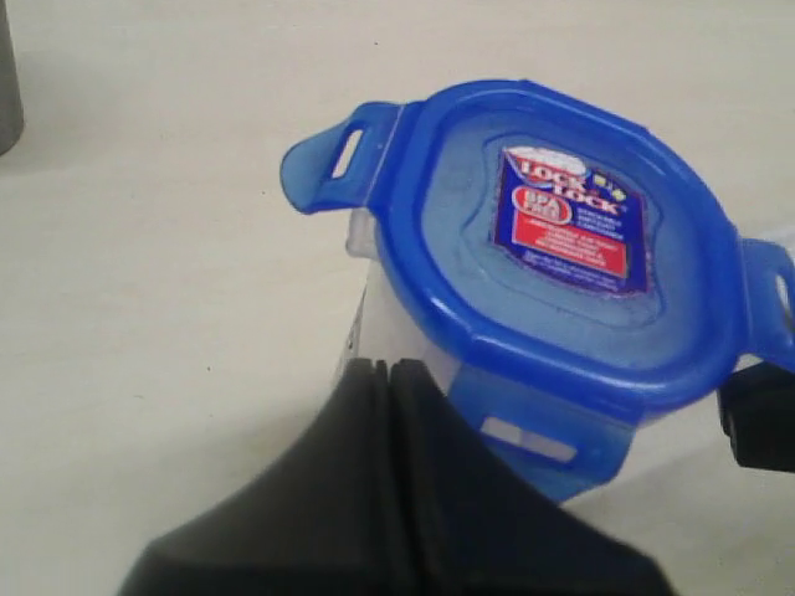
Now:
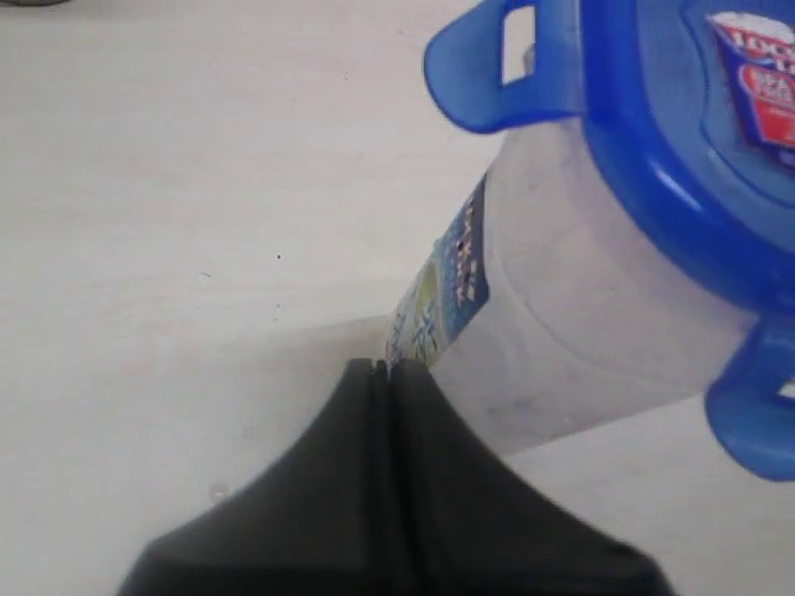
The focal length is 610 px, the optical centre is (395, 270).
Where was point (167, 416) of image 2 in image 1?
[113, 535]
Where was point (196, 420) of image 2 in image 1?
[142, 535]
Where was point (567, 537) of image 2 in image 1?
on the gripper
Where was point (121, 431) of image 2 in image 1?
[70, 556]
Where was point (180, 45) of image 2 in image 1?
[108, 175]
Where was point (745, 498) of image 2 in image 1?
[677, 533]
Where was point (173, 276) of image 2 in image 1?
[112, 396]
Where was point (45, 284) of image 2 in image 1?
out of view
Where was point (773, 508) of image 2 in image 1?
[704, 539]
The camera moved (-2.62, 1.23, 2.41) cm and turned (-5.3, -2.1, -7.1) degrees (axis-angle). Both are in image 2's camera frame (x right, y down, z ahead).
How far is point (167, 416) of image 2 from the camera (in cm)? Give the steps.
Same point in image 1: (113, 535)
Lens distortion: small
Without the rotation = (113, 535) rotated by (5.3, 2.1, 7.1) degrees = (123, 434)
Parallax in x = 123 - 167 = -44 px
Pixels from centre = 123 - 395 = -272 px
Depth = (focal length * move right - pixels from centre * move ahead) / parallax = (610 * (-2.62) - (-272) * 2.41) / (-44) = (-1598.2 - (-655.52)) / (-44) = -942.68 / (-44) = 21.4 cm
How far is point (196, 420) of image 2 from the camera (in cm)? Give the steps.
Same point in image 1: (142, 535)
Lens distortion: small
Without the rotation = (142, 535) rotated by (5.3, 2.1, 7.1) degrees = (150, 437)
Parallax in x = 150 - 196 = -46 px
Pixels from centre = 150 - 395 = -245 px
Depth = (focal length * move right - pixels from centre * move ahead) / parallax = (610 * (-2.62) - (-245) * 2.41) / (-46) = (-1598.2 - (-590.45)) / (-46) = -1007.75 / (-46) = 21.9 cm
